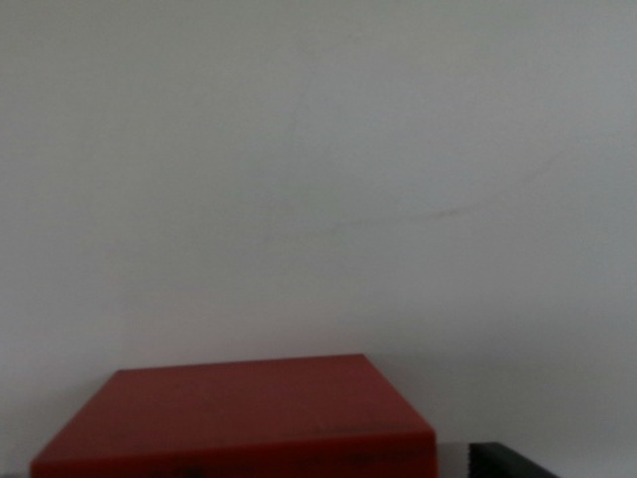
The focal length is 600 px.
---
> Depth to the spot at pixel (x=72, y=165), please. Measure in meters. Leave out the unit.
0.118
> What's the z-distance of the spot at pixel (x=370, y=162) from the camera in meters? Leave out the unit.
0.119
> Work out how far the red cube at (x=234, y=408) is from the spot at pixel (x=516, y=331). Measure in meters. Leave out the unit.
0.060
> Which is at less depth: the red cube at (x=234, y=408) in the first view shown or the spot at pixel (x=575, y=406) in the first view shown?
red cube at (x=234, y=408) in the first view shown
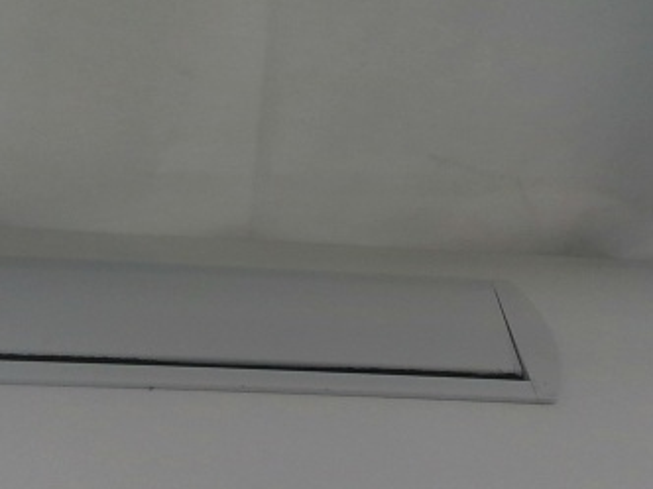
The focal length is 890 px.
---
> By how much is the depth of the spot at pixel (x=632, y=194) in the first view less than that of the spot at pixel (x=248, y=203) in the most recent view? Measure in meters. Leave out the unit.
0.439
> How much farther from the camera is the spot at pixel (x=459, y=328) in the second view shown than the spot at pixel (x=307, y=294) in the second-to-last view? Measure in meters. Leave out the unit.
0.366
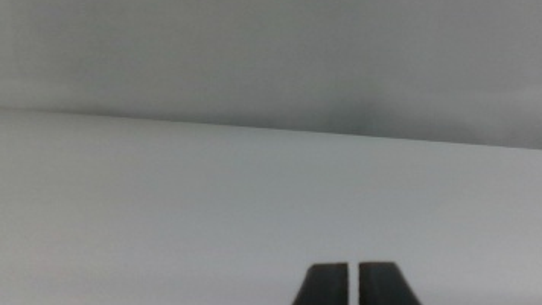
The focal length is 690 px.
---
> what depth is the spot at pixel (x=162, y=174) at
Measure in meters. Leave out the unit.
0.519
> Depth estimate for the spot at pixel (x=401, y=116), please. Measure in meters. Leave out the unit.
0.583
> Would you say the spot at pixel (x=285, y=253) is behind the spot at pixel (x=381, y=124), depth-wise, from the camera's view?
No
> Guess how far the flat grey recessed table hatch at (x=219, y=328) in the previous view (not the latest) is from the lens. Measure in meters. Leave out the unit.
0.473
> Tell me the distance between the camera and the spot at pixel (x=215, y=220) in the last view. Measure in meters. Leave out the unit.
0.467
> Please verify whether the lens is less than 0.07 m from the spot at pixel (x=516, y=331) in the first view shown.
No
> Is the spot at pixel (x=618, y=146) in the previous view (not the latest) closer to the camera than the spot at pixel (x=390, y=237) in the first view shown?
No
